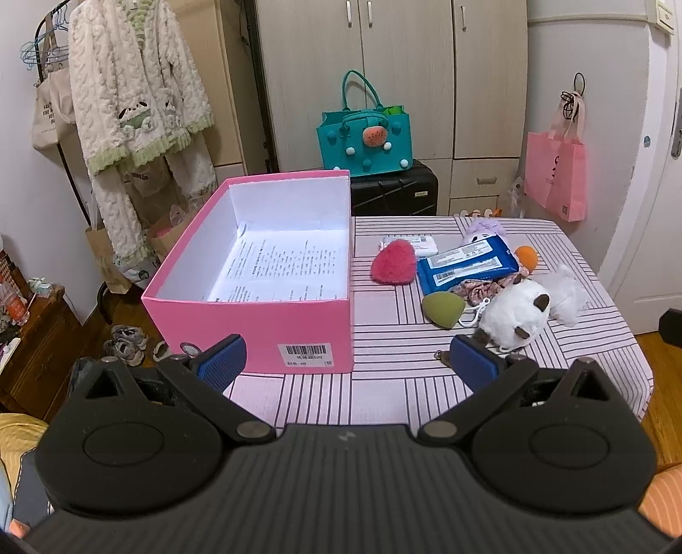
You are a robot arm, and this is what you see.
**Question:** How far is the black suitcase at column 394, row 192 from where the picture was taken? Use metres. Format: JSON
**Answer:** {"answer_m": 1.010}

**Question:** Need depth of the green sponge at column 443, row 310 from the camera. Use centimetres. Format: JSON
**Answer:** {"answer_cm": 33.6}

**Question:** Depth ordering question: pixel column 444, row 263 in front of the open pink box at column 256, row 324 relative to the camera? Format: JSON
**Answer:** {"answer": false}

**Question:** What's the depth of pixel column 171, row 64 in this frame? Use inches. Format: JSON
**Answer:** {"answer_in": 31.9}

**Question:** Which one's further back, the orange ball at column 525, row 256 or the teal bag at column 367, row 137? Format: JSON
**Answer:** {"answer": "teal bag"}

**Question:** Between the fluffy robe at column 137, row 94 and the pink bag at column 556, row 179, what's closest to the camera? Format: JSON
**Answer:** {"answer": "fluffy robe"}

